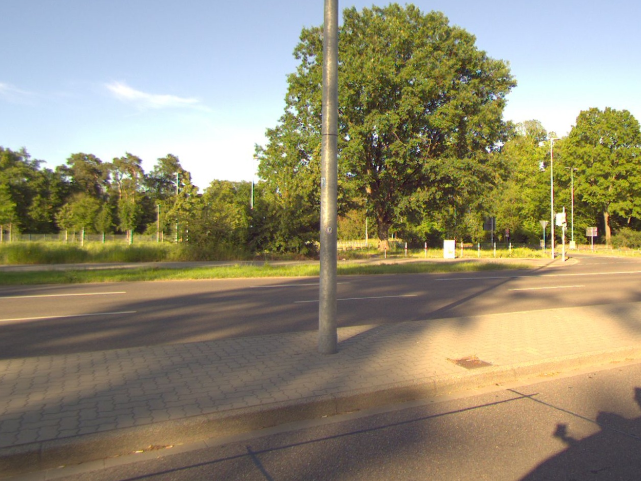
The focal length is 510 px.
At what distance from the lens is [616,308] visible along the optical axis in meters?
8.12

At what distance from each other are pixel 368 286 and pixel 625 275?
31.6 feet

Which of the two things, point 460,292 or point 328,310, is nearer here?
point 328,310

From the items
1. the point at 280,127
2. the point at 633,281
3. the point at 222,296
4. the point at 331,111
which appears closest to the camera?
the point at 331,111

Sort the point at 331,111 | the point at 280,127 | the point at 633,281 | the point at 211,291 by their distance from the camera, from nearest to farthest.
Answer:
the point at 331,111
the point at 211,291
the point at 633,281
the point at 280,127

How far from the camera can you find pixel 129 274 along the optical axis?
15.9m

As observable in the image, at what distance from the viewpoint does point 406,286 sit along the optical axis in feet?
41.0

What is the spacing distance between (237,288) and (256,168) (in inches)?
1250

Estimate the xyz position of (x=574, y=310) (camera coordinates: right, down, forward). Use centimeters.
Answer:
(414, 111, 784)

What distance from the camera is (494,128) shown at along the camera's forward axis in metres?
39.3

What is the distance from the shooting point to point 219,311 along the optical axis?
8914 mm

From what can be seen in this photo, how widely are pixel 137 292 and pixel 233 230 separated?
1591 cm

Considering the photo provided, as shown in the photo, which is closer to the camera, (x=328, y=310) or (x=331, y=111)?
(x=331, y=111)

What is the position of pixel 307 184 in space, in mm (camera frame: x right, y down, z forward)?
(-652, -2915, 27380)

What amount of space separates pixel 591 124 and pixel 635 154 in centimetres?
763

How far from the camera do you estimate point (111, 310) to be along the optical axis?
8951 mm

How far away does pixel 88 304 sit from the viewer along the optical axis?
980 cm

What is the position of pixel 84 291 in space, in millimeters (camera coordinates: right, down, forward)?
(-5114, 1065, 11824)

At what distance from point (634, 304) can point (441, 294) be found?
12.8 ft

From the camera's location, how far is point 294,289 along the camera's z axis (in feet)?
39.3

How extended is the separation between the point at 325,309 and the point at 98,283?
7851 millimetres

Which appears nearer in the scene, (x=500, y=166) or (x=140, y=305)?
(x=140, y=305)

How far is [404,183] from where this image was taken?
44264 mm
